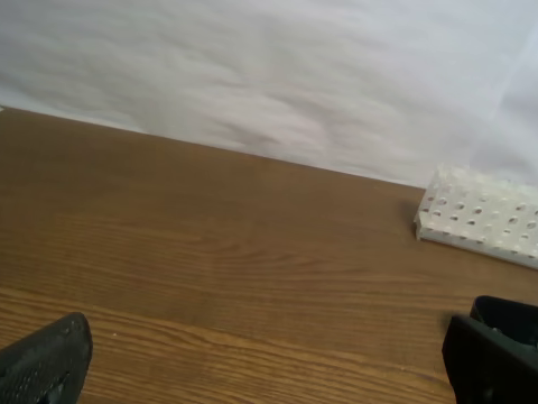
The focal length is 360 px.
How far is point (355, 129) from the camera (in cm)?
60.6
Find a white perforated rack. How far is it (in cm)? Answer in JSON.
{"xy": [502, 219], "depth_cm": 45.1}
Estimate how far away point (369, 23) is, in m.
0.523
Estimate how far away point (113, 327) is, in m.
0.297
